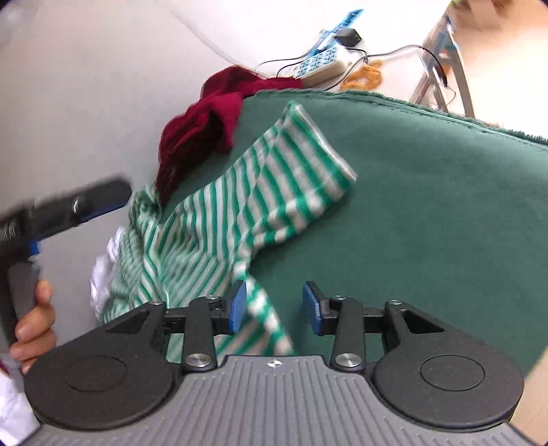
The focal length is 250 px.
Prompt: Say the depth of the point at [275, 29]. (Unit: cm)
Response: 61.1

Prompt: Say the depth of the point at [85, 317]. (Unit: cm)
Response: 72.5

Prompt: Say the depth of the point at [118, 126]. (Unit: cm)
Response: 56.2

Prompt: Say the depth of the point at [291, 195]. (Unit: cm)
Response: 19.8

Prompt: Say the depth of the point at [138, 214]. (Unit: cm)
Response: 45.2

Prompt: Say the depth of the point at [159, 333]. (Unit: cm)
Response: 6.9

